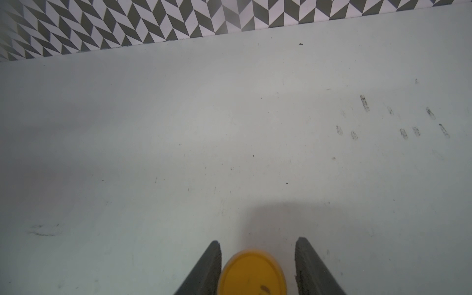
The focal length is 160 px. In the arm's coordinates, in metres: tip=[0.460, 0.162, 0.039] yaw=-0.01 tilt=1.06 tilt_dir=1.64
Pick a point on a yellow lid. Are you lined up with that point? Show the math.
Yellow lid: pixel (252, 273)
Going straight down, the gripper lands at: (256, 249)
Offset right in the picture: about -0.003 m
Offset up in the picture: about -0.011 m
Picture right, in the arm's axes = (cos(yaw), sin(yaw)) = (cos(-0.01), sin(-0.01)) = (1.000, -0.010)
Picture up, in the arm's axes = (-sin(yaw), cos(yaw)) = (0.010, 1.000)
Move = offset right * picture right + offset up * picture up = -0.003 * (1.000, -0.010) + (-0.011) * (0.010, 1.000) = (-0.003, -0.011) m
New position = tip + move = (0.460, 0.162) + (-0.003, -0.011) = (0.457, 0.151) m
Length of the move = sqrt((-0.003)^2 + (-0.011)^2) = 0.011 m
Lined up (within 0.02 m)? 0.011 < 0.02, so yes
